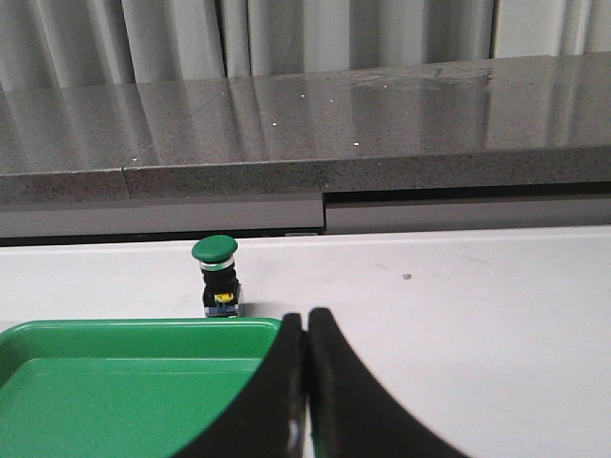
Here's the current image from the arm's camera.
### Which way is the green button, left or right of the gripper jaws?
Left

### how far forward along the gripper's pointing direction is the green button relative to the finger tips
26 cm

